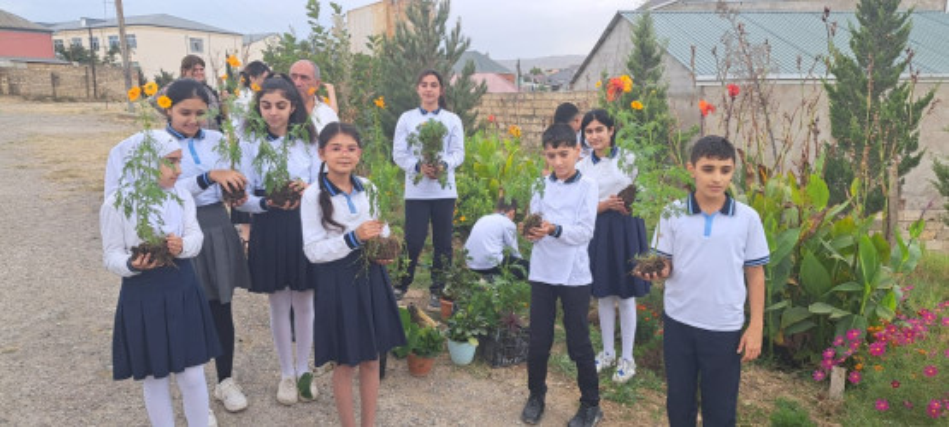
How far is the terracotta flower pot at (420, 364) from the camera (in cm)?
395.5
